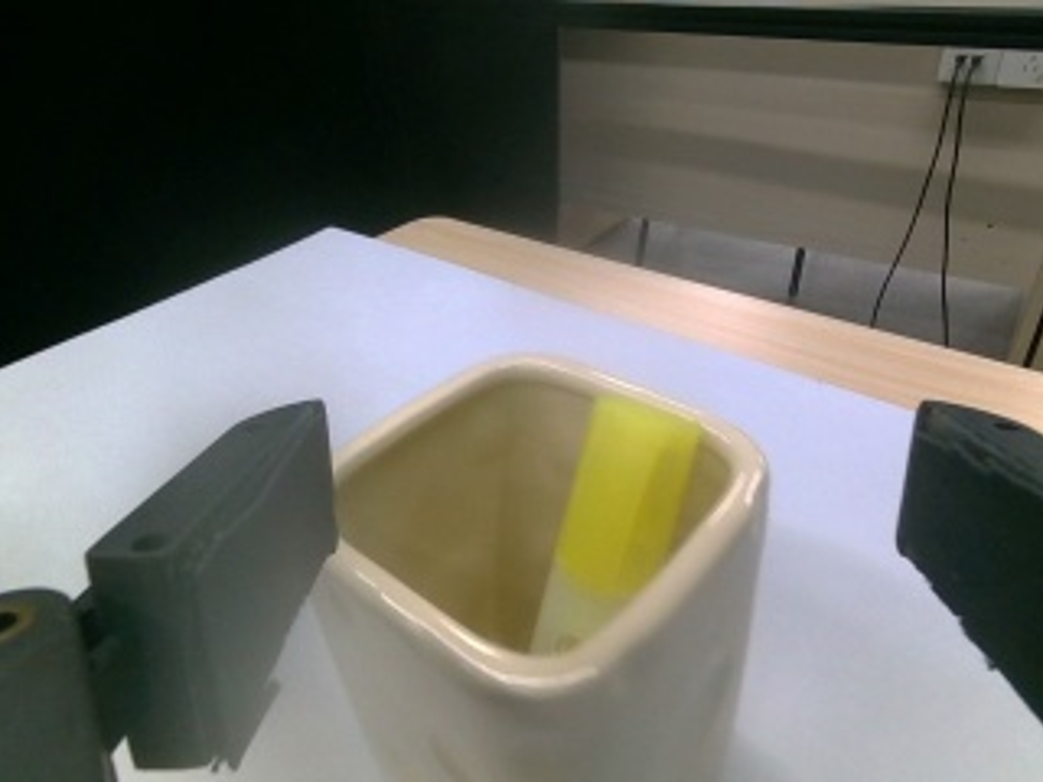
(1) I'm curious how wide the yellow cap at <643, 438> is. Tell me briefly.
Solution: The physical width of the yellow cap at <643, 438> comes out to 2.4 cm.
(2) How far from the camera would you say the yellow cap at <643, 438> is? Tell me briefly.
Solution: The depth of the yellow cap at <643, 438> is 15.0 cm.
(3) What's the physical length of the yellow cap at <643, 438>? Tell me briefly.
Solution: From one end to the other, the yellow cap at <643, 438> is roughly 4.1 cm.
